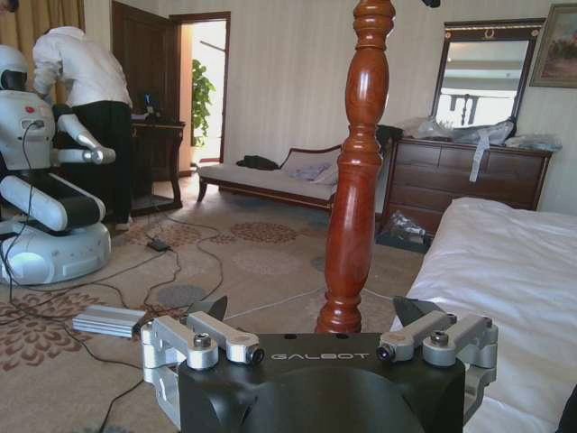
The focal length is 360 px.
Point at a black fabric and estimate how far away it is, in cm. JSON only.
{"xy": [253, 161], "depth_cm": 401.2}
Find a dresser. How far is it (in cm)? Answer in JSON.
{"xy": [429, 171], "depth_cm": 299.9}
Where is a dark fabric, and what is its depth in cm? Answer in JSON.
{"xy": [105, 117], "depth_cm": 226.6}
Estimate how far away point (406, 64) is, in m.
3.343
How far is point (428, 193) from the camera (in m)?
3.030
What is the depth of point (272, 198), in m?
3.393
